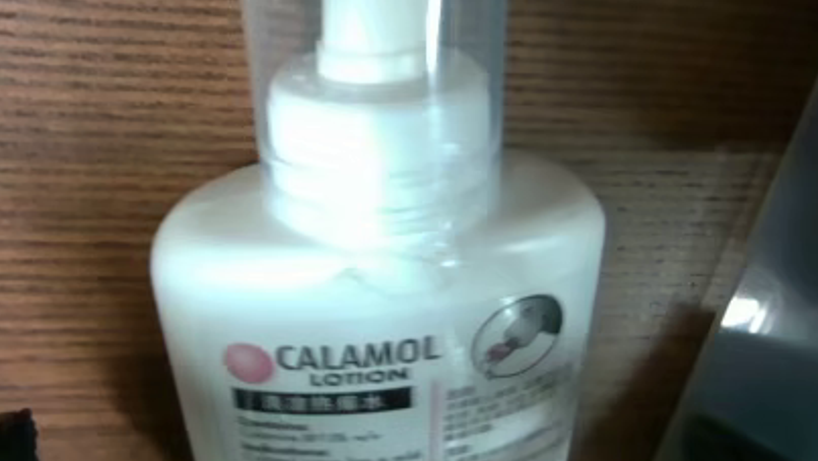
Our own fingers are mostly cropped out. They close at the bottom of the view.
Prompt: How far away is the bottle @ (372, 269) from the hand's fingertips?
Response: I'd put it at 1.2 inches.

